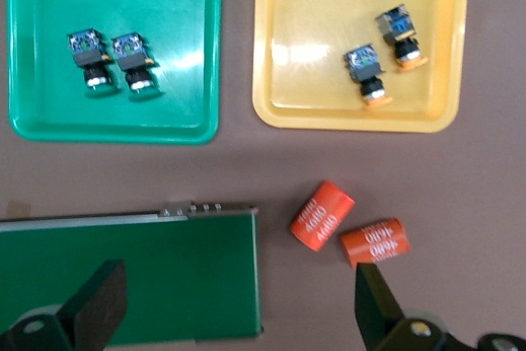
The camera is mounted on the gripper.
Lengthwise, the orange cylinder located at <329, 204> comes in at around 8.2 cm.
